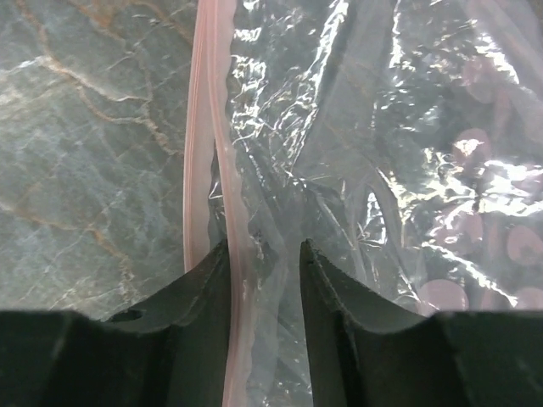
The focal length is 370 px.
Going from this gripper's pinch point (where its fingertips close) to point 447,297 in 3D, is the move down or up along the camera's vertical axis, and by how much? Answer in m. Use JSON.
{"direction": "down", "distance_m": 0.036}

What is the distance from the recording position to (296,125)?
0.17 metres

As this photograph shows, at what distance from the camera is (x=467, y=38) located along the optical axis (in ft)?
0.67

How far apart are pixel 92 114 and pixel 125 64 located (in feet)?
0.08

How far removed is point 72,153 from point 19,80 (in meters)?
0.03

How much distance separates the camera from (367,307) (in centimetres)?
8.0

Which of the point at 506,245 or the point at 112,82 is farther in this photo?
the point at 506,245

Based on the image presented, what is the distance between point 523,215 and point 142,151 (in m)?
0.22

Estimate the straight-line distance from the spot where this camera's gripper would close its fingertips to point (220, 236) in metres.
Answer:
0.03

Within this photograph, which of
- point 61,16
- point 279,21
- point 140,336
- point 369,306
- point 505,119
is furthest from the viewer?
point 505,119

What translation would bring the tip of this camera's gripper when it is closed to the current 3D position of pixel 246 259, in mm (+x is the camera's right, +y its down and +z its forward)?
(-9, 8, 18)

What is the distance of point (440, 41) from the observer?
19.8cm

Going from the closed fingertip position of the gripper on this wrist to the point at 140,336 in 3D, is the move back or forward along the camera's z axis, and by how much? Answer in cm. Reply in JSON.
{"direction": "back", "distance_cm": 10.8}

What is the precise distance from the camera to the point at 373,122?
7.43 inches

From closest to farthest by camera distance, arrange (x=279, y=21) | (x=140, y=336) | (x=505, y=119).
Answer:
(x=140, y=336) < (x=279, y=21) < (x=505, y=119)

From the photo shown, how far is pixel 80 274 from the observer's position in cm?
14.4

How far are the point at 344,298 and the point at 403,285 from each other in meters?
0.13

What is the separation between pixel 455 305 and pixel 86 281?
19.3cm

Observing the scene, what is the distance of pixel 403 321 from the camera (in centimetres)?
7.2

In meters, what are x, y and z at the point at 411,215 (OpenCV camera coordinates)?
(0.075, 0.007, 0.198)

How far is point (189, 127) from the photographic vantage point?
0.511 feet

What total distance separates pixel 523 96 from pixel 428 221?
103mm

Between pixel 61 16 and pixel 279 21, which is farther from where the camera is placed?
pixel 279 21

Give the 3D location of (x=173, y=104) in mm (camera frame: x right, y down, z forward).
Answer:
(-41, -41, 153)

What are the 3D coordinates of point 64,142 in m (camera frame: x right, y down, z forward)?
(-0.079, -0.023, 0.139)

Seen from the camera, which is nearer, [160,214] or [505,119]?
[160,214]

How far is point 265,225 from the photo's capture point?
170 millimetres
